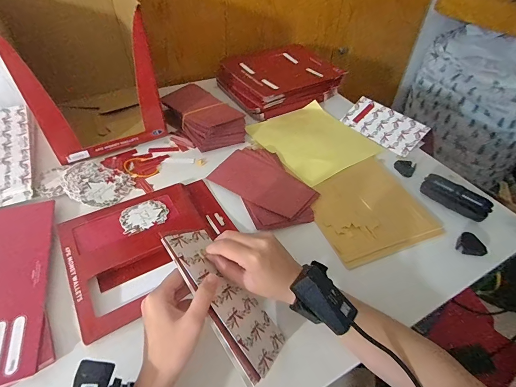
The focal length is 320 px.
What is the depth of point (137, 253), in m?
0.467
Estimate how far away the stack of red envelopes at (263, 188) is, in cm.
56.1
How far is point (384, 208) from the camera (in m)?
0.547
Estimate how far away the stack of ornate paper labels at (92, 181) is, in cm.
54.4
